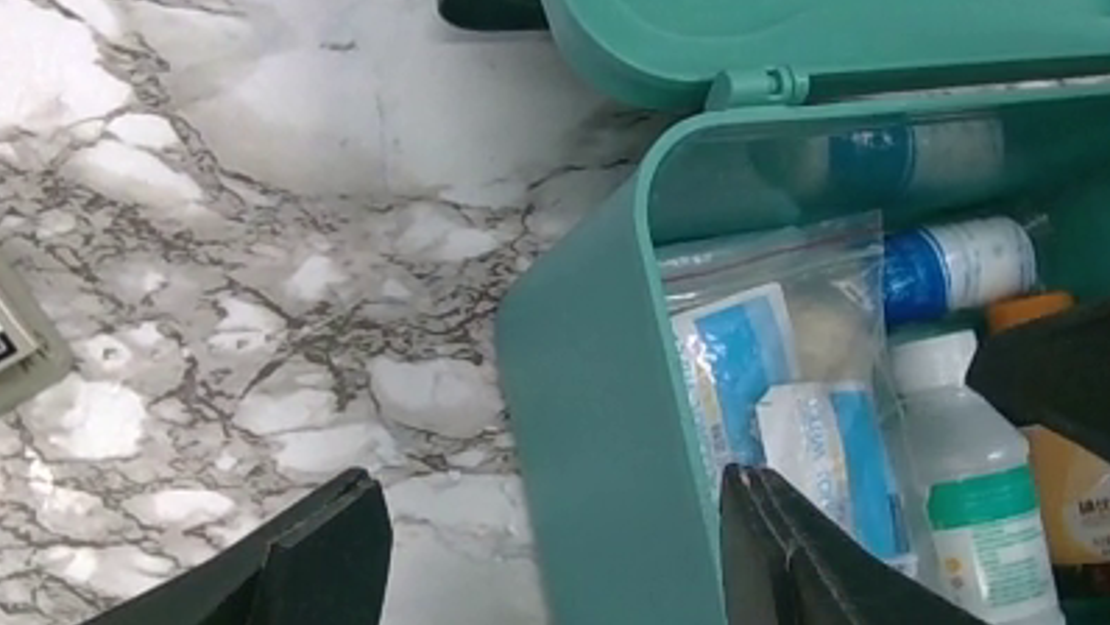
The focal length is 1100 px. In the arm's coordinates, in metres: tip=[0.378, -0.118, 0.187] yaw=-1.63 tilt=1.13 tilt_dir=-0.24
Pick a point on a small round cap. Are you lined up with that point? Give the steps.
Small round cap: pixel (924, 366)
Spot straight below the gripper: (353, 548)
Error right in the image ≈ 0.168 m
Error up in the image ≈ 0.056 m
Image right, in the arm's axes = (cos(yaw), sin(yaw)) = (cos(-1.63), sin(-1.63)) = (-0.059, -0.998)
Image up, in the arm's axes = (-sin(yaw), cos(yaw)) = (0.998, -0.059)
Move = error right × image right + error up × image up = 0.168 × (-0.059, -0.998) + 0.056 × (0.998, -0.059) = (0.046, -0.171) m
New position = tip + move = (0.378, -0.118) + (0.046, -0.171) = (0.424, -0.289) m
Distance to move = √(0.046² + (-0.171)²) = 0.177 m
Lined up (within 0.02 m)? 0.177 ≥ 0.02, so no
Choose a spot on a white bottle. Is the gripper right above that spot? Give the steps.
White bottle: pixel (969, 453)
Spot straight below the gripper: (353, 548)
Error right in the image ≈ 0.177 m
Error up in the image ≈ 0.029 m
Image right, in the arm's axes = (cos(yaw), sin(yaw)) = (cos(-1.63), sin(-1.63)) = (-0.059, -0.998)
Image up, in the arm's axes = (-sin(yaw), cos(yaw)) = (0.998, -0.059)
Move = error right × image right + error up × image up = 0.177 × (-0.059, -0.998) + 0.029 × (0.998, -0.059) = (0.018, -0.178) m
New position = tip + move = (0.378, -0.118) + (0.018, -0.178) = (0.396, -0.296) m
Distance to move = √(0.018² + (-0.178)²) = 0.179 m
Lined up (within 0.02 m)? 0.179 ≥ 0.02, so no
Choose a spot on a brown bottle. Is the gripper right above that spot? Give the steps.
Brown bottle: pixel (1091, 506)
Spot straight below the gripper: (353, 548)
Error right in the image ≈ 0.225 m
Error up in the image ≈ 0.013 m
Image right, in the arm's axes = (cos(yaw), sin(yaw)) = (cos(-1.63), sin(-1.63)) = (-0.059, -0.998)
Image up, in the arm's axes = (-sin(yaw), cos(yaw)) = (0.998, -0.059)
Move = error right × image right + error up × image up = 0.225 × (-0.059, -0.998) + 0.013 × (0.998, -0.059) = (0.000, -0.225) m
New position = tip + move = (0.378, -0.118) + (0.000, -0.225) = (0.378, -0.343) m
Distance to move = √(0.000² + (-0.225)²) = 0.225 m
Lined up (within 0.02 m)? 0.225 ≥ 0.02, so no
